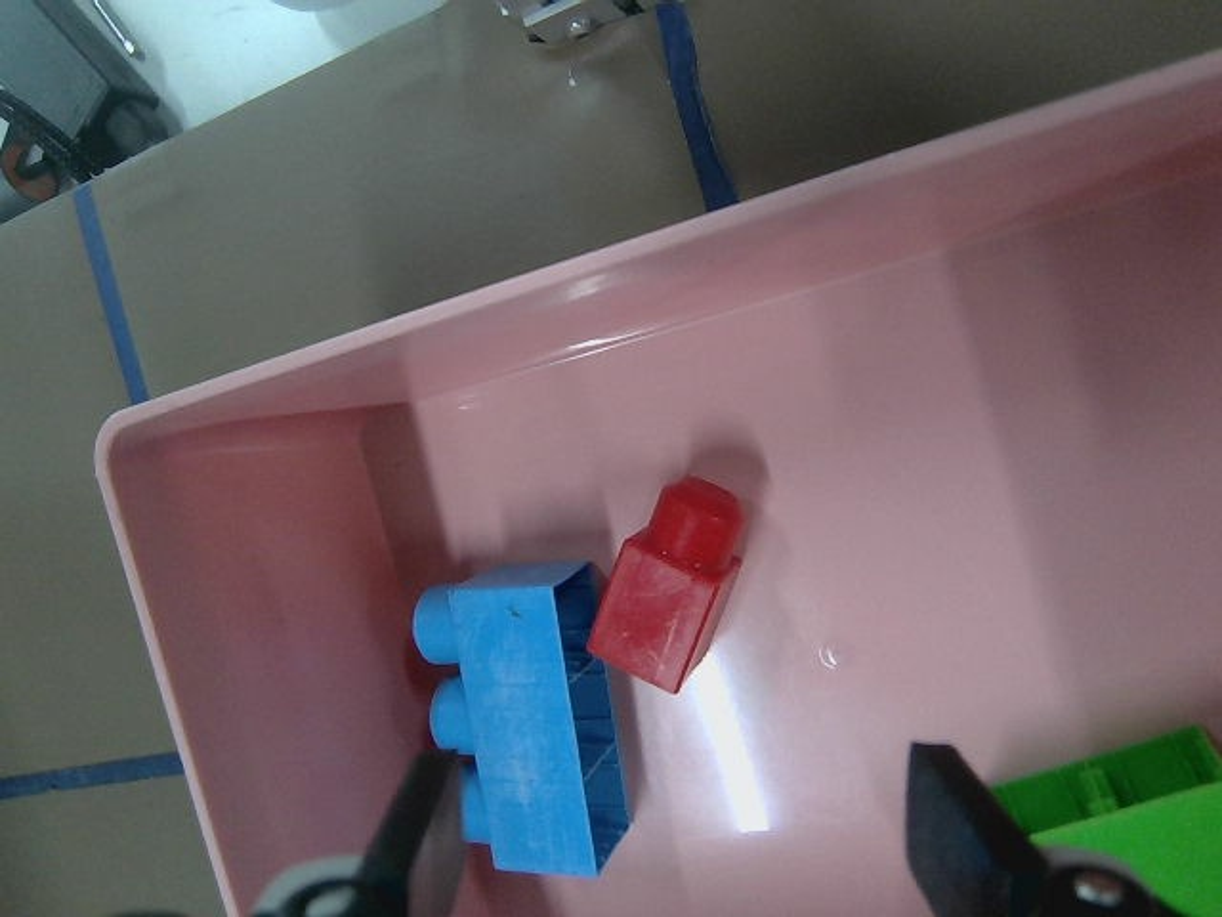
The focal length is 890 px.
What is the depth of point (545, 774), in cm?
28.7
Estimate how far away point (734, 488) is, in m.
0.286
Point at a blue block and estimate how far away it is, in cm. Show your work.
Position in the image: (524, 707)
Edges: (434, 737), (612, 711)
Span in pixels = sqrt((612 - 434)^2 + (737 - 711)^2) = 180 px
Actual span: about 6.2 cm
Distance from the camera = focal length * actual span / span in pixels = 890 * 6.2 / 180 = 30.7 cm
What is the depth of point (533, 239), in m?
0.297
